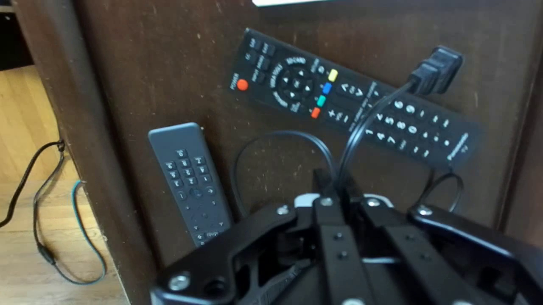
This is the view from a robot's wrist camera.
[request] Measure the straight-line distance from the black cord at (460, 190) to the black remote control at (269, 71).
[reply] 22.0 centimetres.
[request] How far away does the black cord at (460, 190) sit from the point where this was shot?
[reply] 30.4 centimetres.
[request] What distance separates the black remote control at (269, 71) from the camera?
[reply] 23.9 centimetres.
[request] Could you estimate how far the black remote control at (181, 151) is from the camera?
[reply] 26.7 centimetres.
